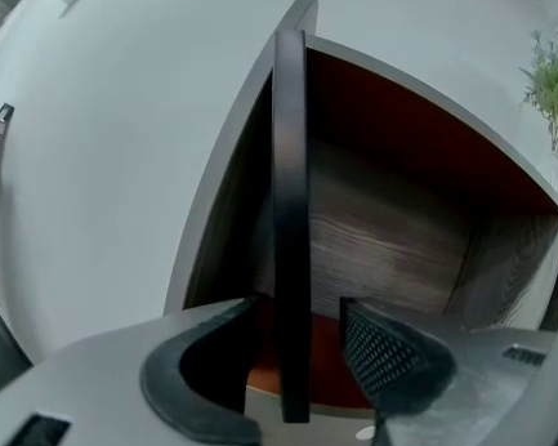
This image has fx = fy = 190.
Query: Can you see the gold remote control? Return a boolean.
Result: False
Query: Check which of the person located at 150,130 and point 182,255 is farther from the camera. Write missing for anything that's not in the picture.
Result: missing
